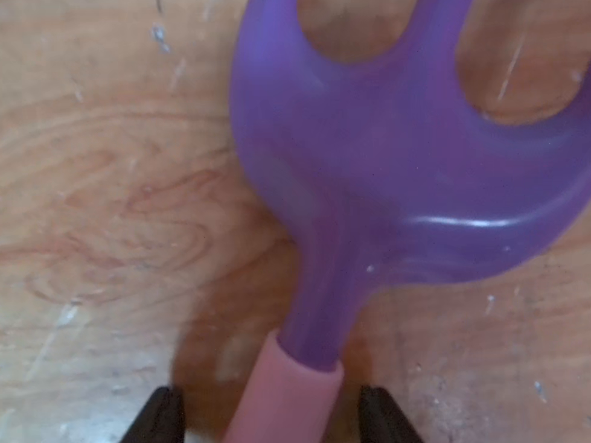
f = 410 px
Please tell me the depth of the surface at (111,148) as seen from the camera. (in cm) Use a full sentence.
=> The range from the camera to the surface at (111,148) is 9.5 cm.
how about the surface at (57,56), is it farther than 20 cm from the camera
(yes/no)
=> No.
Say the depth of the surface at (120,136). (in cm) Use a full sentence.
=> Relative to the camera, the surface at (120,136) sits at a depth of 9.4 cm.
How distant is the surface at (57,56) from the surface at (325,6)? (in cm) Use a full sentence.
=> Measured in 3D, the distance from the surface at (325,6) to the surface at (57,56) is 6.4 cm.
